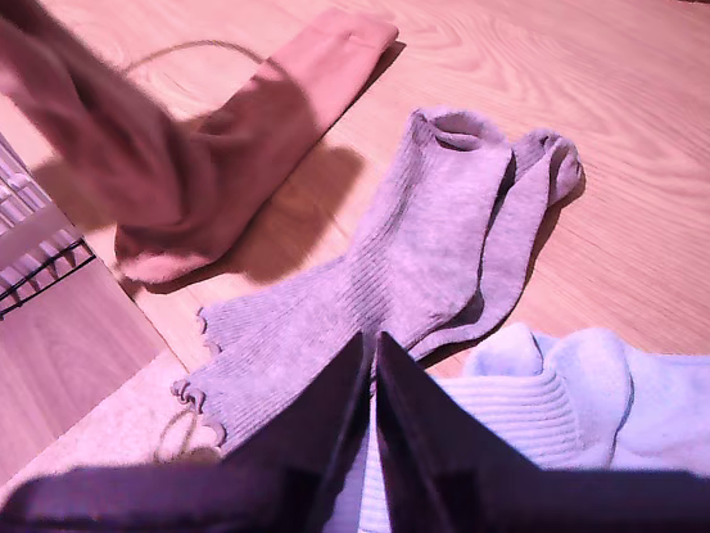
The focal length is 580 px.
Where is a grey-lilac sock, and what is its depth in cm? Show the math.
Pixel: (403, 279)
Edge pixels: (230, 448), (502, 137)
Size in the image = √((502 - 230)² + (448 - 137)²) = 413 px
Physical size ≈ 21.9 cm
Distance from the camera = focal length · physical size / size in the image = 580 · 21.9 / 413 = 30.8 cm
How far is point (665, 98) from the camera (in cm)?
37.5
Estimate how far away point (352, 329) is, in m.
0.296
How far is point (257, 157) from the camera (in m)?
0.379
